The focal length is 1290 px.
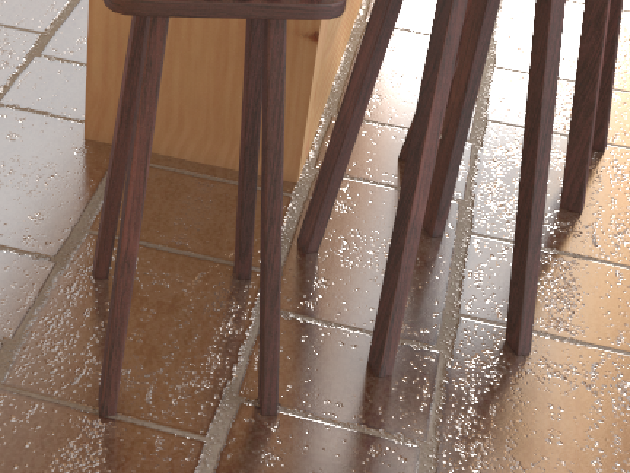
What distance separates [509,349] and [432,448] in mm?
351

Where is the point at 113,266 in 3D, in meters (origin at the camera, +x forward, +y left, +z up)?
(2.75, 0.43, -0.07)

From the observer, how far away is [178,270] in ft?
9.10

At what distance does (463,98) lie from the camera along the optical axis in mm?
2704

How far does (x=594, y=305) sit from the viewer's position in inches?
113

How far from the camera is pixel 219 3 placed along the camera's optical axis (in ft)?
6.36

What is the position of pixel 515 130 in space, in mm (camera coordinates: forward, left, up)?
(3416, -513, 275)

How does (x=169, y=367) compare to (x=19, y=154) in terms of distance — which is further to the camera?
(x=19, y=154)

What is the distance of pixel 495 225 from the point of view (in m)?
3.06

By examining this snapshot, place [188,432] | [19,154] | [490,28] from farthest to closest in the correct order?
[19,154] → [490,28] → [188,432]

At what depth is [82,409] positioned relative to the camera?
241cm

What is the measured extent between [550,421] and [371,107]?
113cm

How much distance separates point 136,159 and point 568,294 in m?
1.14

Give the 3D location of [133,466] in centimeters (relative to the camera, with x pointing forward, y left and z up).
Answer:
(232, 32, -41)

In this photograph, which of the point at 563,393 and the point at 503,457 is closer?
the point at 503,457

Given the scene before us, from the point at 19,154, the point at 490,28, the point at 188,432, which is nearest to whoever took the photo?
the point at 188,432

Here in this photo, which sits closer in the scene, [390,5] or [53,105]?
[390,5]

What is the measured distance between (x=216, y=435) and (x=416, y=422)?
383 millimetres

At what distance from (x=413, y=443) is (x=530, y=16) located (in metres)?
1.88

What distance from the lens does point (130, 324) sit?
2.61 meters

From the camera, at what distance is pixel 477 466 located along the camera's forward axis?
8.01 ft

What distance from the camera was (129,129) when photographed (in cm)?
243

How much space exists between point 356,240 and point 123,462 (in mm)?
856
